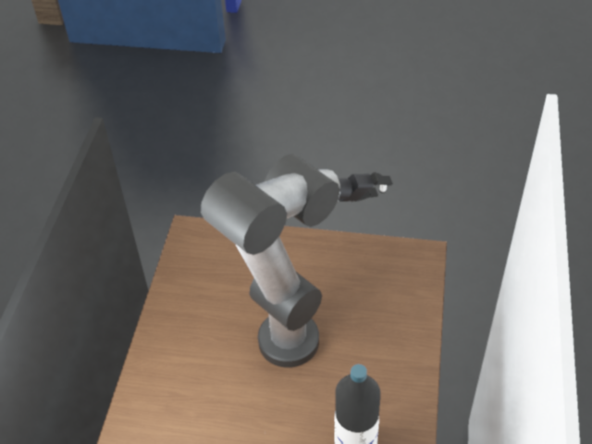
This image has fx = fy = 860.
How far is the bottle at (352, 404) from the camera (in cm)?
166.1
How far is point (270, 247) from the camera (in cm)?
163.9
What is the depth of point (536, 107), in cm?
390.9
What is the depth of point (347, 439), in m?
1.718
